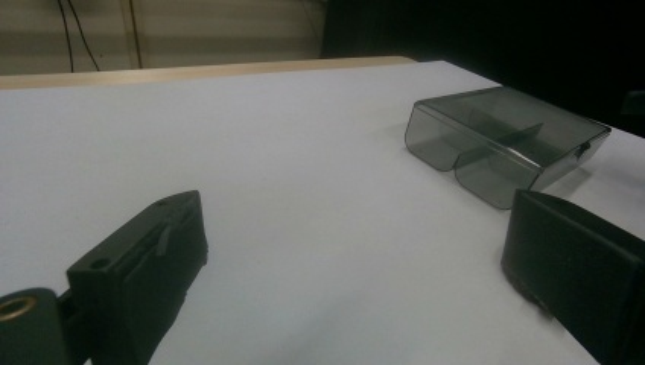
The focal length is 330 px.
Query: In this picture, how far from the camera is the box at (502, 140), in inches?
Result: 10.6
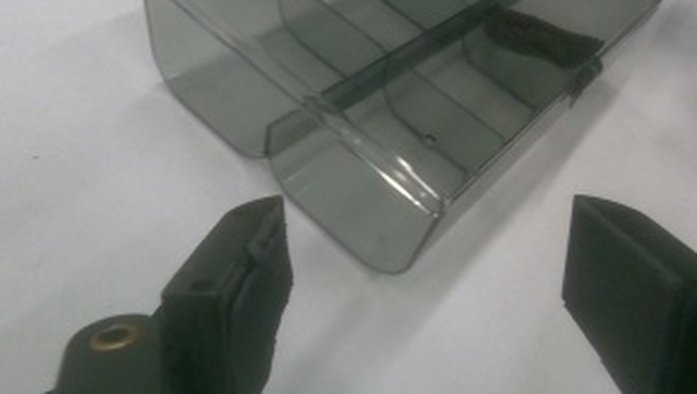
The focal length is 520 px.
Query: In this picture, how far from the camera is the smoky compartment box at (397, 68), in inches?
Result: 8.0
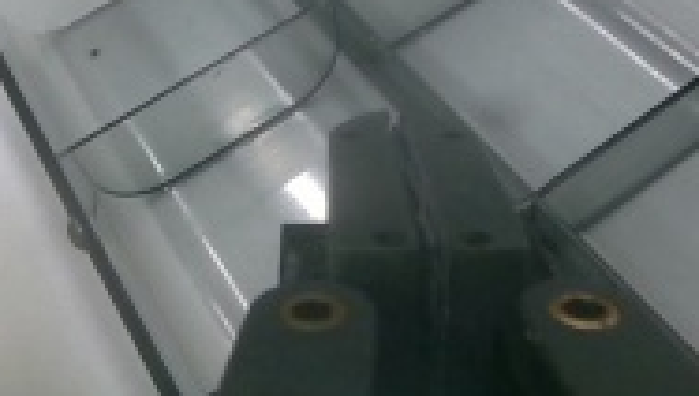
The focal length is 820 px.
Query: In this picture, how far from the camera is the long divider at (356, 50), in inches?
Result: 6.4
